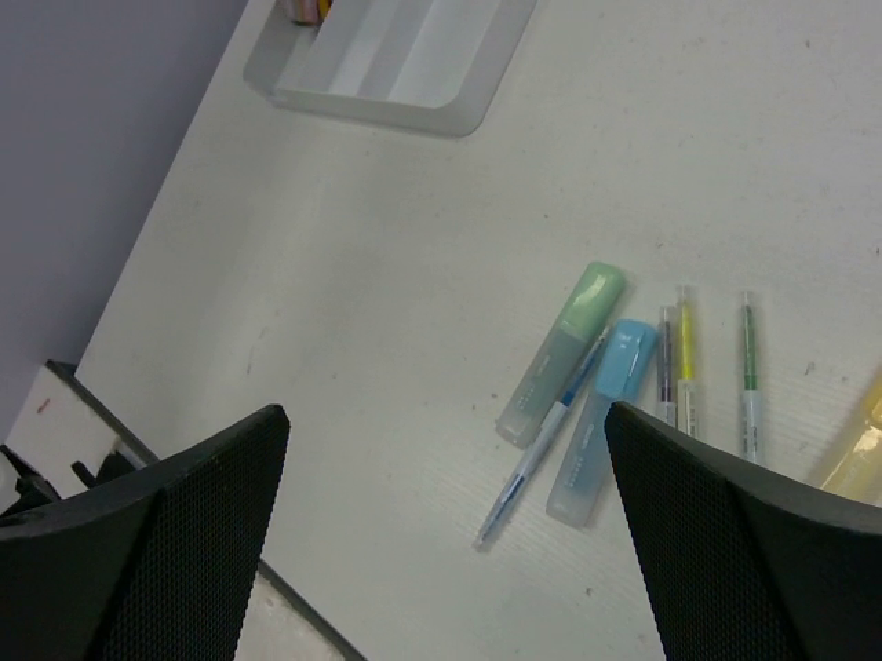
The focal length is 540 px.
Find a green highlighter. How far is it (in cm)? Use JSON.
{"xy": [583, 317], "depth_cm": 31.3}
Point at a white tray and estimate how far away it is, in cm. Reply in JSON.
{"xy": [418, 65], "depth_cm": 44.3}
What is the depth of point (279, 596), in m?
0.387
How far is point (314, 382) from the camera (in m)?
0.420
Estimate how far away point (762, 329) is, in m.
0.278
